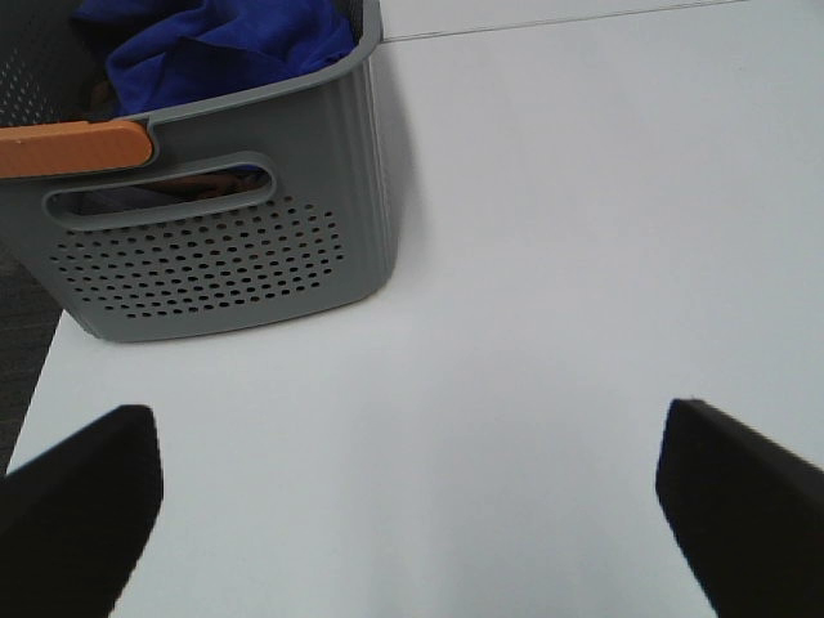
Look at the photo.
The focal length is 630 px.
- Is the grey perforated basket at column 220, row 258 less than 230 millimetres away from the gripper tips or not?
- Nope
